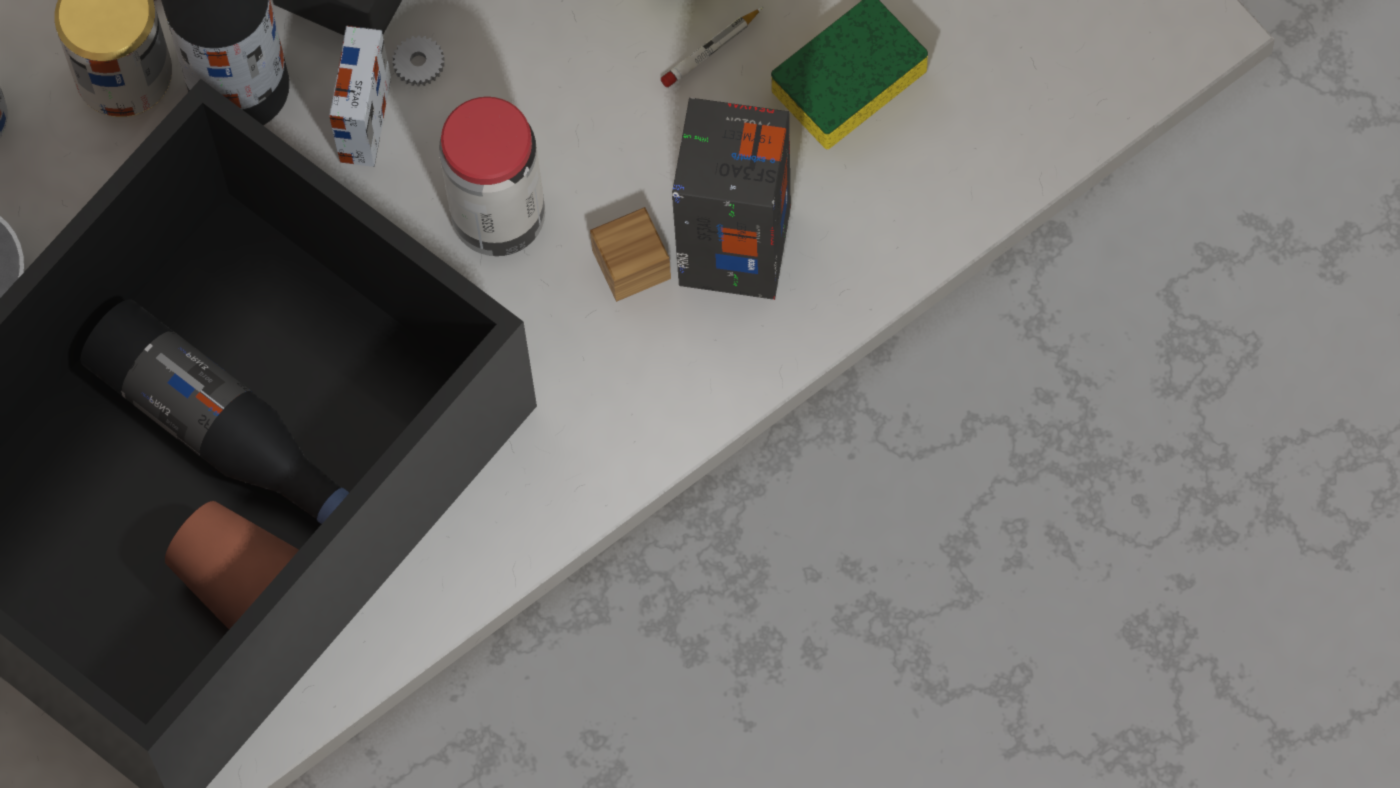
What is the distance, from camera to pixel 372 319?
3.627 metres

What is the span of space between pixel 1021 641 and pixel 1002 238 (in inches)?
27.10

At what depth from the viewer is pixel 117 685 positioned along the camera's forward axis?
3532mm

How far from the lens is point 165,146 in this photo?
3.502 meters

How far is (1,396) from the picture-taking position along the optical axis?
3.539 metres

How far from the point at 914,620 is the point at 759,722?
6.38 inches

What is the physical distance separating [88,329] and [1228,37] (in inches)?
34.53

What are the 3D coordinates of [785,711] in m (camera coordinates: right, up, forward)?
(0.073, -0.273, 4.227)

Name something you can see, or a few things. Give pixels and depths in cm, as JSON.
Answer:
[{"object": "cube", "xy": [630, 254], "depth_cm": 359.5}, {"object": "sponge", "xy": [849, 71], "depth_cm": 365.3}]

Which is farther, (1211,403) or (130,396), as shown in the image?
(1211,403)

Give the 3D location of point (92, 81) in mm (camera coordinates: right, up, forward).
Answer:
(-448, 231, 3633)

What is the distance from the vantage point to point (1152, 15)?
370.1 centimetres

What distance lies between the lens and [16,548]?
11.714 feet

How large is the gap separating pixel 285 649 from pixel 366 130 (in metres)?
0.405

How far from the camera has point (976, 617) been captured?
13.951ft

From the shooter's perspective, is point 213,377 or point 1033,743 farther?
point 1033,743

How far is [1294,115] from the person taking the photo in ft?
14.472
